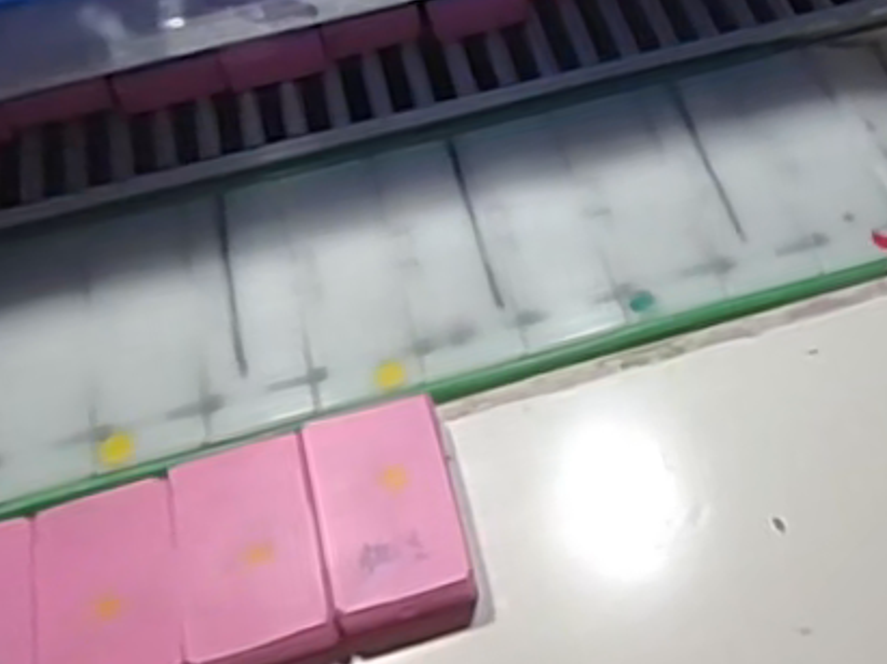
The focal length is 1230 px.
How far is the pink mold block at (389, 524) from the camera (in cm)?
40.5
